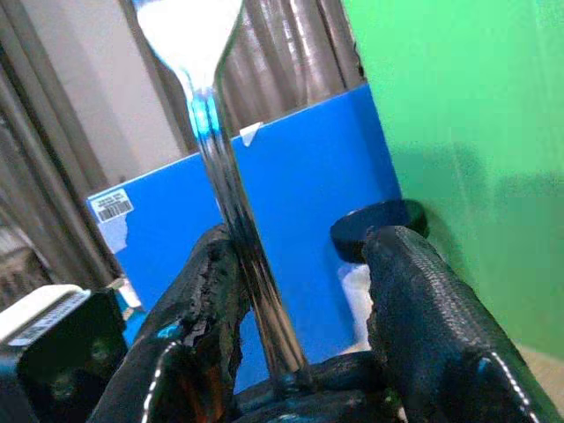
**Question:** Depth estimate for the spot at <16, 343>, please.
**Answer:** 111 mm

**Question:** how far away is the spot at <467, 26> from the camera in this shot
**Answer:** 262 mm

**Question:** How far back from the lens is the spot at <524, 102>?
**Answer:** 251 mm

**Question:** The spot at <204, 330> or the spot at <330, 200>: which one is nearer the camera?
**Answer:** the spot at <204, 330>

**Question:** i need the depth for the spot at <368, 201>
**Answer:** 443 mm

